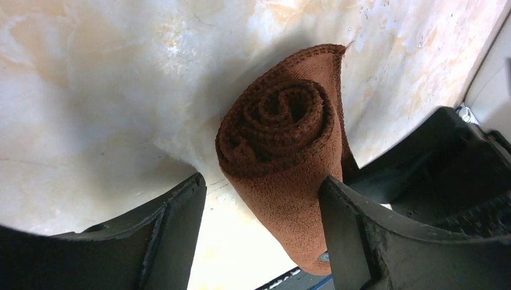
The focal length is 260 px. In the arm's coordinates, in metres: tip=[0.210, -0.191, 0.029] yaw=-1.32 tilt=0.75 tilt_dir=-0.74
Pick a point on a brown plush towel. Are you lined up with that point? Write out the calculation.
Brown plush towel: pixel (282, 147)
Going straight down, the gripper lands at: (259, 178)
Gap right in the picture: about 0.001 m
Gap up in the picture: about 0.028 m
Picture right, in the arm's axes = (cos(yaw), sin(yaw)) = (cos(-1.32), sin(-1.32)) = (0.248, -0.969)
Picture up, in the arm's axes = (-sin(yaw), cos(yaw)) = (0.969, 0.248)
Move = gap right * picture right + gap up * picture up = 0.001 * (0.248, -0.969) + 0.028 * (0.969, 0.248) = (0.027, 0.006) m
Goal = tip + move = (0.210, -0.191) + (0.027, 0.006) = (0.237, -0.185) m
Length of the move = sqrt(0.027^2 + 0.006^2) = 0.028 m
Lined up (within 0.02 m)? 0.028 >= 0.02, so no
